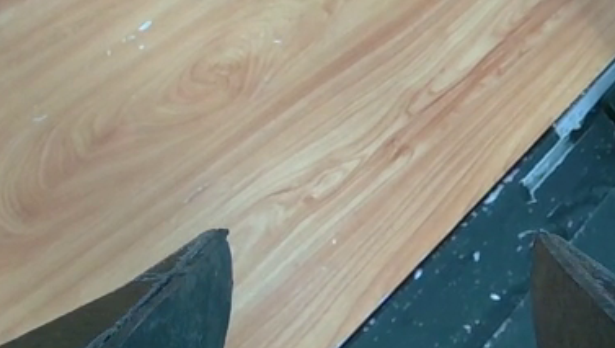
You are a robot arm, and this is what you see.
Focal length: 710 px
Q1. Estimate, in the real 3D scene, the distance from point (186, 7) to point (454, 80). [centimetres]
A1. Approx. 18.2 cm.

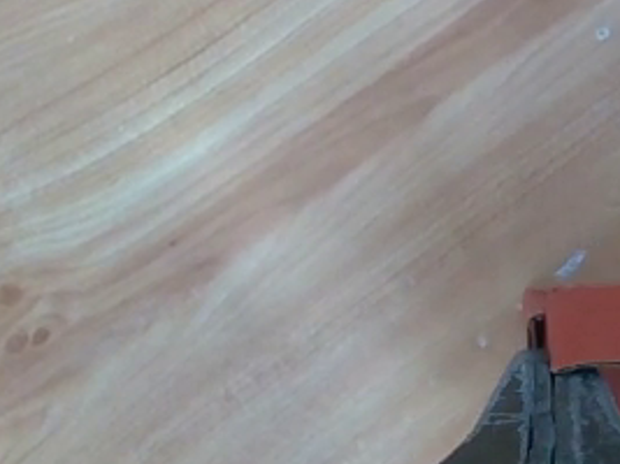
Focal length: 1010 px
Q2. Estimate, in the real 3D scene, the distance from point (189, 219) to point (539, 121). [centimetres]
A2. Approx. 8.2 cm.

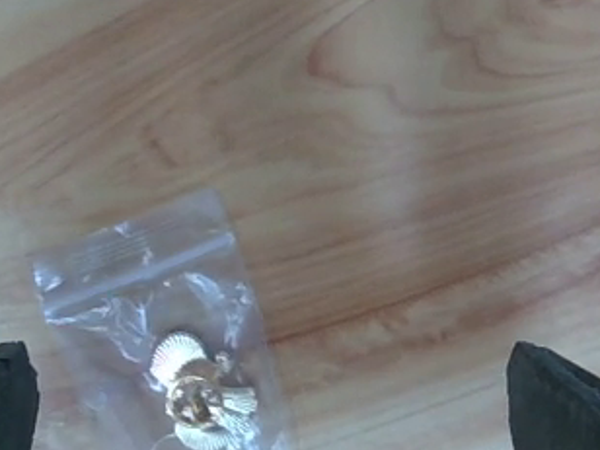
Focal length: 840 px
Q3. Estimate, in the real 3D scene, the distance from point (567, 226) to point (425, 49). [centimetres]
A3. Approx. 4.4 cm.

